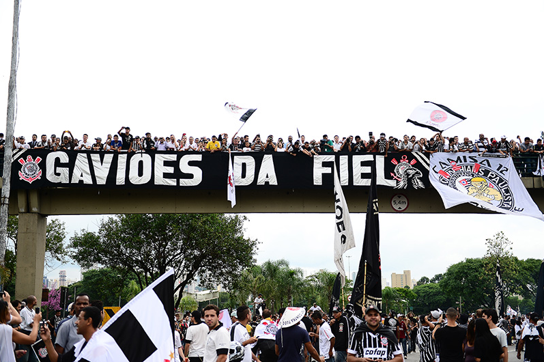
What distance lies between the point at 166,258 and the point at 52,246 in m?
11.0

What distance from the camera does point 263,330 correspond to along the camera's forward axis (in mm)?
10102

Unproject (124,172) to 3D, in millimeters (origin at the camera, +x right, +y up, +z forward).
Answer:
(-5665, 328, 21066)

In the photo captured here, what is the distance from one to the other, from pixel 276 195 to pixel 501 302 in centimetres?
1437

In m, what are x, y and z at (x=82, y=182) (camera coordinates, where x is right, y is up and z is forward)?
(-7.26, -0.04, 20.97)

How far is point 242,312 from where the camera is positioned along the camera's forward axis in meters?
9.13

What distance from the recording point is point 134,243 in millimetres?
34974

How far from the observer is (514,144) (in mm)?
21697

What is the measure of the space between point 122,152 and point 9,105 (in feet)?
15.6

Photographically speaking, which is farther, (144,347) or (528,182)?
(528,182)

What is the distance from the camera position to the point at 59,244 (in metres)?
41.6

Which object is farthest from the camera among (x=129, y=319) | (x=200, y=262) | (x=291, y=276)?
(x=291, y=276)

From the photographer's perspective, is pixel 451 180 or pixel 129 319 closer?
pixel 129 319

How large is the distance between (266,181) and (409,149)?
5.73m

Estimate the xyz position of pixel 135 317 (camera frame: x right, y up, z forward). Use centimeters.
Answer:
(-101, -101, 406)

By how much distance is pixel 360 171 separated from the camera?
2119 centimetres

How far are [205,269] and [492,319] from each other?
2833 centimetres

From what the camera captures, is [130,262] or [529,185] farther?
[130,262]

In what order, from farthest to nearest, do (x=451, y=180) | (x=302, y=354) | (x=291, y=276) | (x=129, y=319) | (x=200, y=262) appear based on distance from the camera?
(x=291, y=276), (x=200, y=262), (x=451, y=180), (x=302, y=354), (x=129, y=319)

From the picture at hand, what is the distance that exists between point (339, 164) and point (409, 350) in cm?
1252

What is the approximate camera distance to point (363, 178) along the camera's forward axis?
21154 millimetres

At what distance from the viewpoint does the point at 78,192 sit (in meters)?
22.3

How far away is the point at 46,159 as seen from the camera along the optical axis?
21.0m
